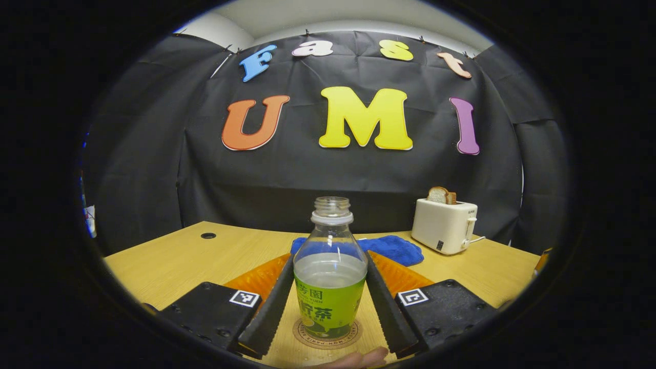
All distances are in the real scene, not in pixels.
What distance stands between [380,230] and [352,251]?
0.479m

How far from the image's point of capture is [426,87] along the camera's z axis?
0.481 meters

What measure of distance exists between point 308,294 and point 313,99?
62.7 centimetres

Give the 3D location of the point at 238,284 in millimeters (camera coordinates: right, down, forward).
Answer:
(-61, 76, 79)

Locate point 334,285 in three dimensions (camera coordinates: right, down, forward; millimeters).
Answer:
(5, 77, 91)

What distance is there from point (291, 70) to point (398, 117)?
0.521 metres

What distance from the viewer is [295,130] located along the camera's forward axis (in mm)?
523

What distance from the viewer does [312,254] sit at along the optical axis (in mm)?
103

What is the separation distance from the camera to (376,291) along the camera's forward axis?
8.4cm

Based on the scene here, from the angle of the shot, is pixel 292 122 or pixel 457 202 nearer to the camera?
pixel 457 202

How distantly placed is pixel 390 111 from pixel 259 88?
561mm

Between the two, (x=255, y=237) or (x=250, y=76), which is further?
(x=250, y=76)

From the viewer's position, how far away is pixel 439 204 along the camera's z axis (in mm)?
378

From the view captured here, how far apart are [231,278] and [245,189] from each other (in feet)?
1.233

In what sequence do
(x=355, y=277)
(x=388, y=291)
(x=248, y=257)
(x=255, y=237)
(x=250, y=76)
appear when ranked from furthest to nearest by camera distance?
1. (x=250, y=76)
2. (x=255, y=237)
3. (x=248, y=257)
4. (x=355, y=277)
5. (x=388, y=291)

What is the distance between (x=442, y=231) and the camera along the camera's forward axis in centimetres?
34.1

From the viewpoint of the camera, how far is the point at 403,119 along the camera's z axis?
1.633 feet

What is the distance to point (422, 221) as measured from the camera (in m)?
0.439

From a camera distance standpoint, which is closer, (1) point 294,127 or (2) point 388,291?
(2) point 388,291

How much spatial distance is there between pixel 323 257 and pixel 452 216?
39.0 centimetres

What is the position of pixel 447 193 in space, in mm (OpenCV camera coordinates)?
(359, 25, 389)

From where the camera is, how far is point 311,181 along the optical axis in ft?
1.682

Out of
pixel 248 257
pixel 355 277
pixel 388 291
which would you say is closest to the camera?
pixel 388 291
